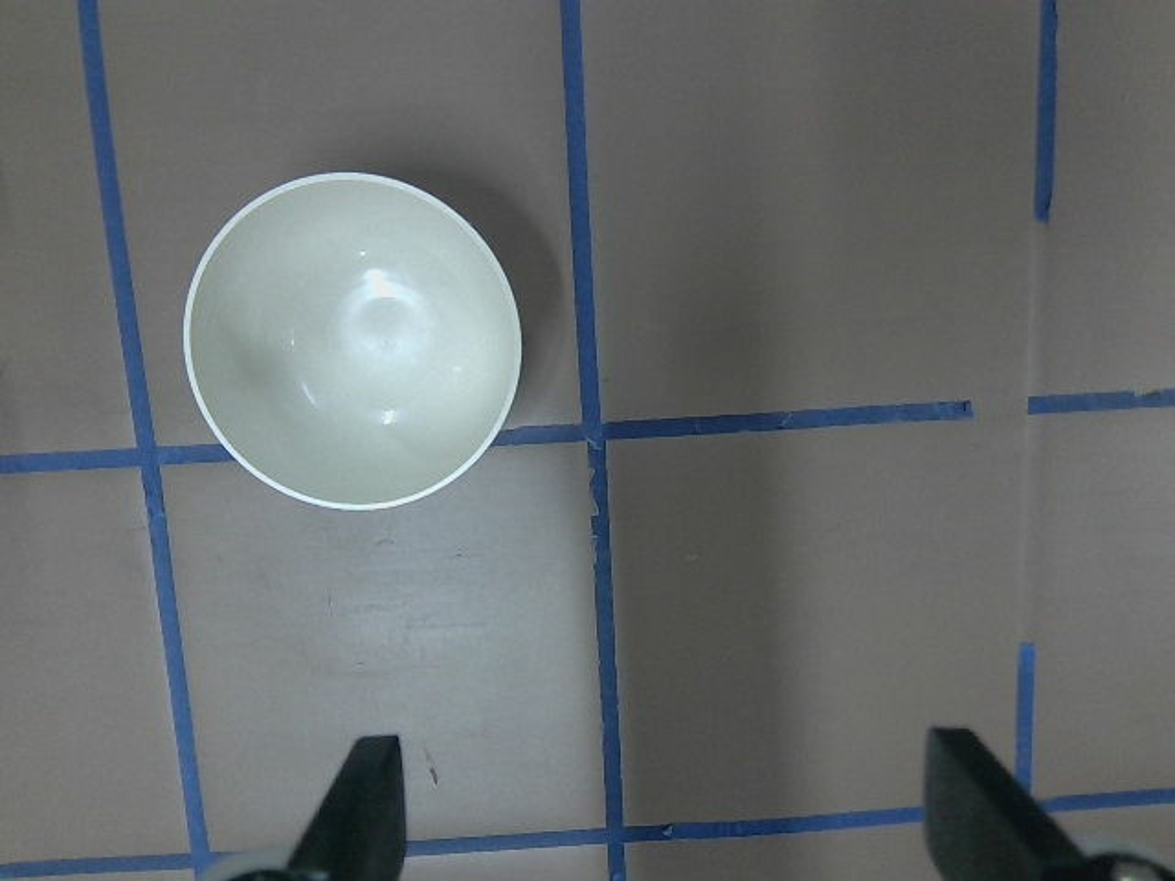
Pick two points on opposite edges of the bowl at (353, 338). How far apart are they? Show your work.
True size ≈ 15.2 cm
Edges: (352, 173), (352, 509)
Apparent size = 509 - 173 = 336 px
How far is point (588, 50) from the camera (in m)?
0.432
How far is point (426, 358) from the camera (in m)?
0.457
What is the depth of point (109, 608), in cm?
47.1
